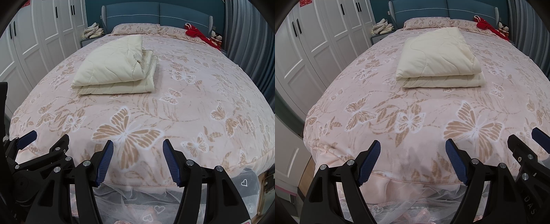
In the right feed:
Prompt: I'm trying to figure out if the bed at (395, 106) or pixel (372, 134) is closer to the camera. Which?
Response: pixel (372, 134)

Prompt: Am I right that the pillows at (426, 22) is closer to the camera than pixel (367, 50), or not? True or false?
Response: False.

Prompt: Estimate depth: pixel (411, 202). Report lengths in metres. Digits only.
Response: 0.137

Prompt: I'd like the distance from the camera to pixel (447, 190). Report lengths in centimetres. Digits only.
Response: 14.6

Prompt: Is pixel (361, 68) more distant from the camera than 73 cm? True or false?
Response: False.

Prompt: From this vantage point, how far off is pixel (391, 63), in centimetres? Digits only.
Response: 46.1

